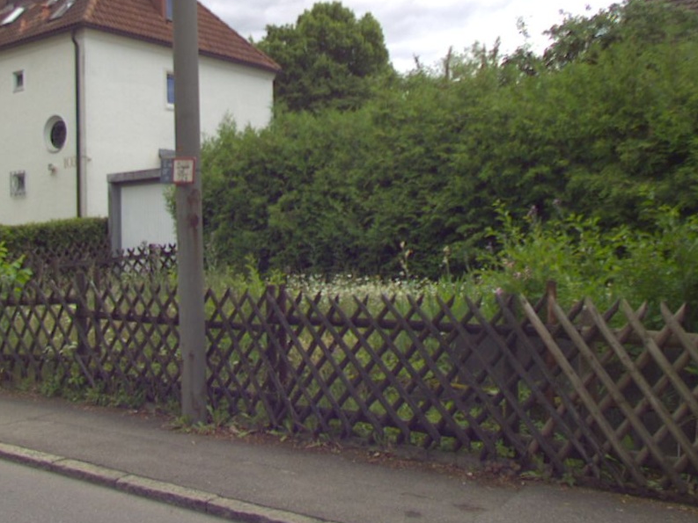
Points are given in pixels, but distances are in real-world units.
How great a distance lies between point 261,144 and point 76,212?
1258 cm

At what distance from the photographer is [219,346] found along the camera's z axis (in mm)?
6968

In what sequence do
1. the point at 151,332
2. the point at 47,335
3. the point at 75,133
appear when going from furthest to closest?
the point at 75,133, the point at 47,335, the point at 151,332

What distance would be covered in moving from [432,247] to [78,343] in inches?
169

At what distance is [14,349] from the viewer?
28.4 feet

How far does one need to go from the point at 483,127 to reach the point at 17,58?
1838 centimetres

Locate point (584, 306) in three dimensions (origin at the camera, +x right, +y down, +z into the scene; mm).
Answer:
(1531, 281, 6186)

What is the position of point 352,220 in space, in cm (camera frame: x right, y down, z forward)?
(2, -49, 1081)

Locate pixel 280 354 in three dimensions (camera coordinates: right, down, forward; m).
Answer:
(-0.62, 0.80, 7.83)

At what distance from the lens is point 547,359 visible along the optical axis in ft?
17.8

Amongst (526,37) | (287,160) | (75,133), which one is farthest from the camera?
(75,133)

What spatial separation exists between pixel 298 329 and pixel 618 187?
4011 millimetres

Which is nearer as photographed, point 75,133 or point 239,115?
point 75,133

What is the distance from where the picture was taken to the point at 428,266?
34.3 feet

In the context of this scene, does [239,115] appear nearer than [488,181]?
No

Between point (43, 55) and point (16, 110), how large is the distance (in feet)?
6.09

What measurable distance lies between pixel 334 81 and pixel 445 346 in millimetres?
44217

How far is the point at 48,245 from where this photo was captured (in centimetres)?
1872

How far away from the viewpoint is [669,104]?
30.3ft

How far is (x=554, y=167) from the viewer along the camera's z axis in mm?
9766

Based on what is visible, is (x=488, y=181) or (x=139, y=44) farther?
(x=139, y=44)

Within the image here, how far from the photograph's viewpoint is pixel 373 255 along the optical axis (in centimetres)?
1056

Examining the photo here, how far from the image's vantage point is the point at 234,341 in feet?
24.6
